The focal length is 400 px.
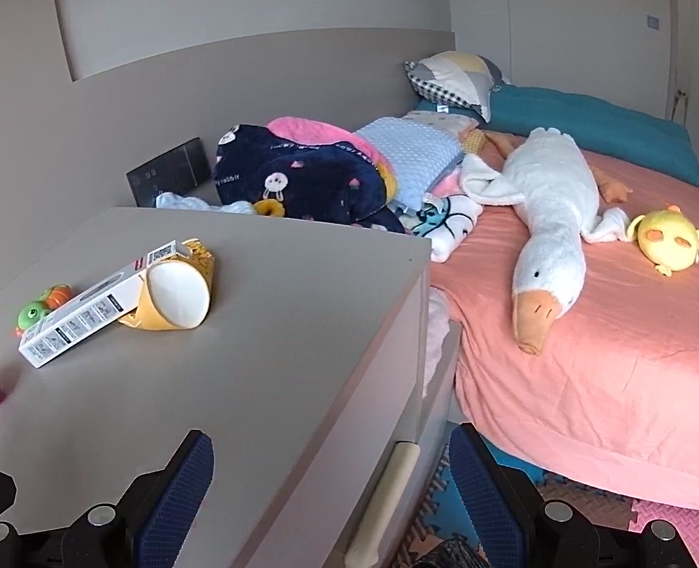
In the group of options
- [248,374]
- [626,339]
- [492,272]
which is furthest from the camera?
[492,272]

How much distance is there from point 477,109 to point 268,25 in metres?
1.054

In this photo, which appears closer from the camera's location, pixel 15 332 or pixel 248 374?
pixel 248 374

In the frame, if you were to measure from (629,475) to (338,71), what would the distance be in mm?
1335

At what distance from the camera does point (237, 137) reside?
0.640 m

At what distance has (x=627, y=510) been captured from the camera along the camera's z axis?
27.46 inches

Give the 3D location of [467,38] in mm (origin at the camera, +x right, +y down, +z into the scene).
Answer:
(814, -1713, 2266)

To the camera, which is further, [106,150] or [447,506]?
[447,506]

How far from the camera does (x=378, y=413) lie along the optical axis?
0.303 metres

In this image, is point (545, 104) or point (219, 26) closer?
point (219, 26)

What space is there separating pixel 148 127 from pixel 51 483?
1.895 feet

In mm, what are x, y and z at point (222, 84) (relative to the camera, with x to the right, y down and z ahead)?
(-245, -408, 694)

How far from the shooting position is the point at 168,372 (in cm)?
24.1

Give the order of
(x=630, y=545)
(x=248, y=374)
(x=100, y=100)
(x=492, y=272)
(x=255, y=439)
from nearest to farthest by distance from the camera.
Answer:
(x=630, y=545) < (x=255, y=439) < (x=248, y=374) < (x=100, y=100) < (x=492, y=272)

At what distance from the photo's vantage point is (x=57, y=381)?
240 millimetres

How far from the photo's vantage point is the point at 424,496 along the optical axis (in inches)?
33.30

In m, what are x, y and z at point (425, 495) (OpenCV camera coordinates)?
(0.192, 0.506, 0.849)

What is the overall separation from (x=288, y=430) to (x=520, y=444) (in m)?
0.779

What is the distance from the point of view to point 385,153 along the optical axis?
2.843 feet

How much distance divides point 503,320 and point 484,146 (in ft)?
3.301

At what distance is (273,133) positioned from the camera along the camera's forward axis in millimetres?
650

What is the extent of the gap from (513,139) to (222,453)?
1.619 metres

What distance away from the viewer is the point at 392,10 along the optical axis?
4.470 ft
